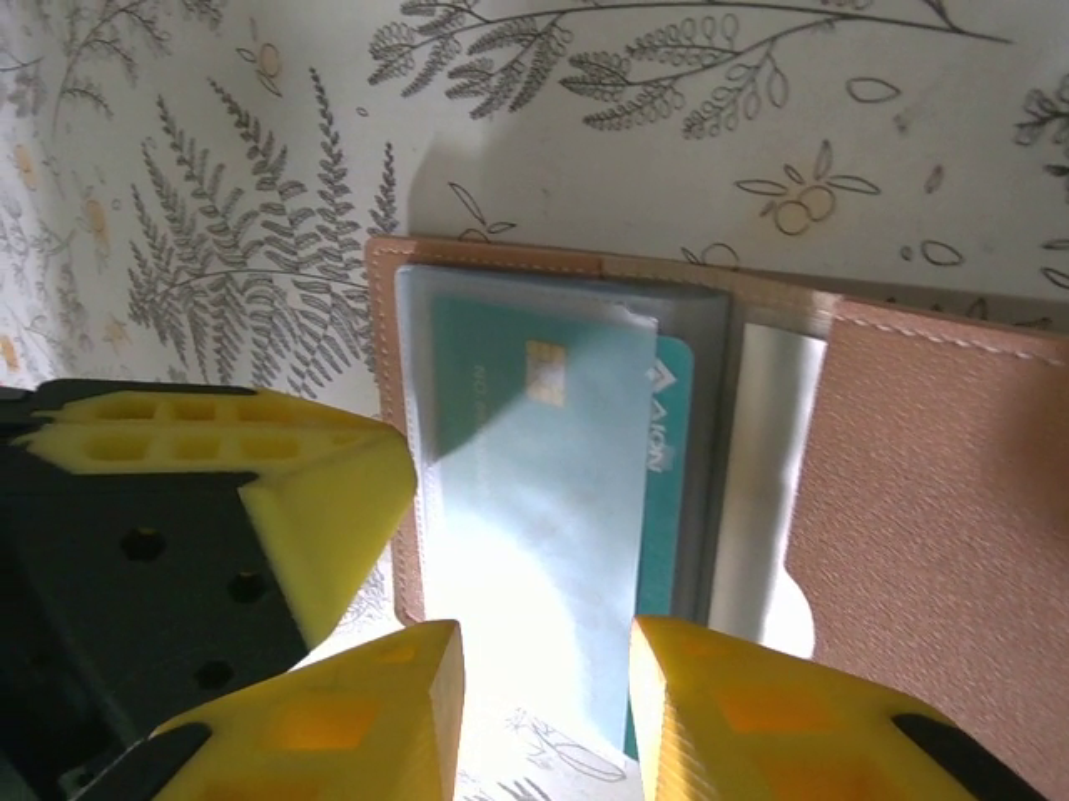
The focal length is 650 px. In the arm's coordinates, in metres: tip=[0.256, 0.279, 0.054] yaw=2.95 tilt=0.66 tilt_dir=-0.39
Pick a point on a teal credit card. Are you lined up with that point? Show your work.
Teal credit card: pixel (531, 538)
Spot straight below the gripper: (639, 564)
Gap right in the image ≈ -0.024 m
Gap up in the image ≈ -0.003 m
Image right, in the arm's axes = (cos(yaw), sin(yaw)) = (cos(2.95), sin(2.95)) = (-0.982, 0.190)
Image up, in the arm's axes = (-sin(yaw), cos(yaw)) = (-0.190, -0.982)
Move = gap right × image right + gap up × image up = -0.024 × (-0.982, 0.190) + (-0.003) × (-0.190, -0.982) = (0.024, -0.002) m
Goal = tip + move = (0.256, 0.279) + (0.024, -0.002) = (0.280, 0.277) m
Distance to move = √(0.024² + (-0.002)²) = 0.024 m
Lined up (within 0.02 m)? 0.024 ≥ 0.02, so no
